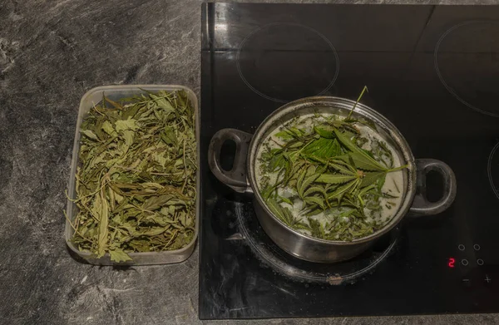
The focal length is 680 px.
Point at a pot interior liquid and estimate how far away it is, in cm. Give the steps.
Pixel: (335, 212)
Opposite edges: (257, 152), (398, 207)
Size in the image = sqrt((398 - 257)**2 + (207 - 152)**2) = 151 px
True size ~ 17.5 cm
Depth = focal length * true size / size in the image = 680 * 17.5 / 151 = 78.8 cm
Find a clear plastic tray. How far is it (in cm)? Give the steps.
Pixel: (71, 188)
Opposite edges: (121, 86), (133, 264)
Size in the image = sqrt((133 - 121)**2 + (264 - 86)**2) = 178 px
True size ~ 20.7 cm
Depth = focal length * true size / size in the image = 680 * 20.7 / 178 = 79.1 cm
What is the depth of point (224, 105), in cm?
88.5
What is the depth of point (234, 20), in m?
0.963
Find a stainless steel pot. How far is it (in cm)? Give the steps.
Pixel: (304, 241)
Opposite edges: (208, 161), (454, 194)
Size in the image = sqrt((454 - 208)**2 + (194 - 161)**2) = 248 px
True size ~ 28.1 cm
Depth = focal length * true size / size in the image = 680 * 28.1 / 248 = 77.0 cm
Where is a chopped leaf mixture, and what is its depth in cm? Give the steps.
Pixel: (136, 175)
Opposite edges: (120, 260), (153, 94)
Size in the image = sqrt((153 - 120)**2 + (260 - 94)**2) = 169 px
True size ~ 19.9 cm
Depth = focal length * true size / size in the image = 680 * 19.9 / 169 = 80.1 cm
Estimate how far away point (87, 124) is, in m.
0.839
